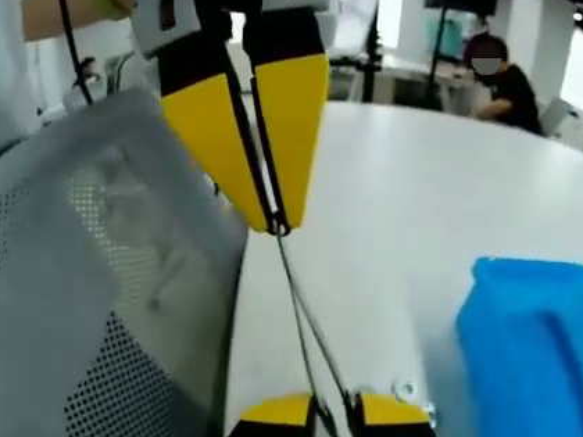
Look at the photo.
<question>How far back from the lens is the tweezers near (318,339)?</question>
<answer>170 mm.</answer>
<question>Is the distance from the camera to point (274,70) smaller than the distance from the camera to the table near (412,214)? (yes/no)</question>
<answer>Yes.</answer>
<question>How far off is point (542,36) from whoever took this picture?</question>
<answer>1981 mm.</answer>
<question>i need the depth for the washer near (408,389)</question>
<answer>142 mm.</answer>
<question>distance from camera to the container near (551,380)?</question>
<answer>119 mm.</answer>
